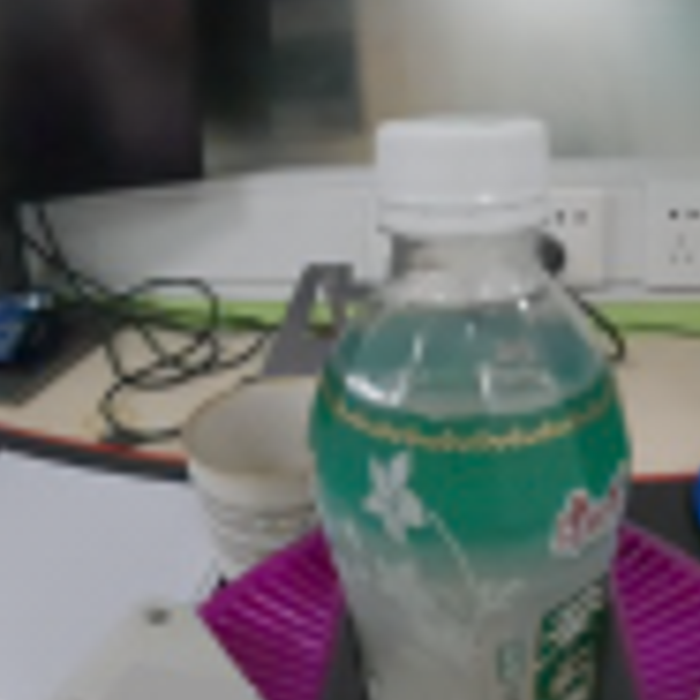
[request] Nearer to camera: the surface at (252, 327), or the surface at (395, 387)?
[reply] The surface at (395, 387).
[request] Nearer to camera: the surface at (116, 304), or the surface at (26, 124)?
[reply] The surface at (26, 124).
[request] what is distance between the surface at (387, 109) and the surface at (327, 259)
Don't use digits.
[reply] Fourteen centimetres.
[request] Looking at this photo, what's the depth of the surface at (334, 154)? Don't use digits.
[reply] Fifty-seven centimetres.
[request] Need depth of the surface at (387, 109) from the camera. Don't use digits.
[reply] Fifty-four centimetres.
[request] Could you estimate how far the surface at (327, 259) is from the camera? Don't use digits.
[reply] Fifty-eight centimetres.
